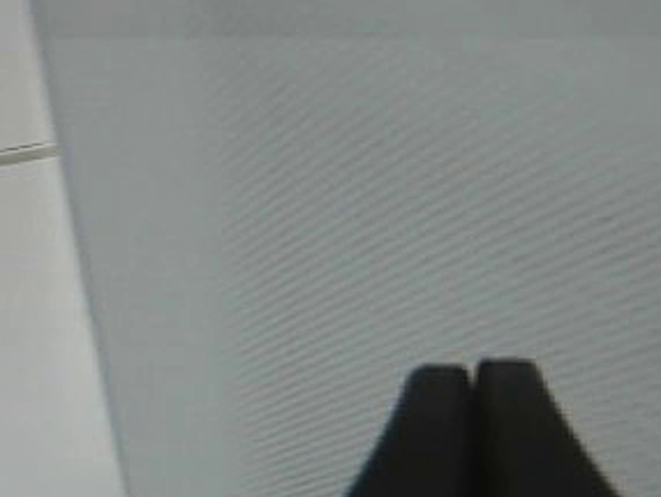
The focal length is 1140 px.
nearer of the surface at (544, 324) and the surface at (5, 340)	The surface at (544, 324)
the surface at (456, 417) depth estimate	4.1 inches
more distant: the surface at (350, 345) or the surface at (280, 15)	The surface at (350, 345)
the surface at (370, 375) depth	9.8 inches
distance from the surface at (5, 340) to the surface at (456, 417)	16.0 inches
